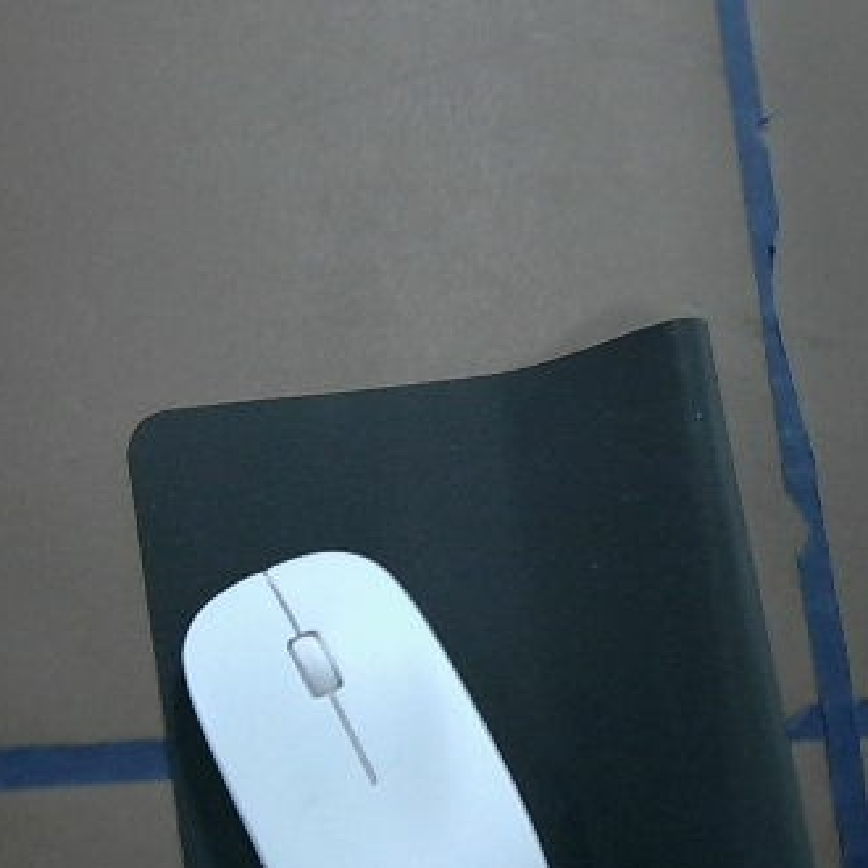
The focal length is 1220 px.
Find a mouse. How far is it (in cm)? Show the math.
Position in the image: (364, 774)
Edge pixels: (253, 849), (488, 731)
Apparent size = √((488 - 253)² + (849 - 731)²) = 263 px
Real size ≈ 5.9 cm
Distance from the camera = focal length × real size / apparent size = 1220 × 5.9 / 263 = 27.4 cm
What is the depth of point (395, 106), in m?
0.347
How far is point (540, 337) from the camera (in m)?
0.335
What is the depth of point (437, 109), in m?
0.349
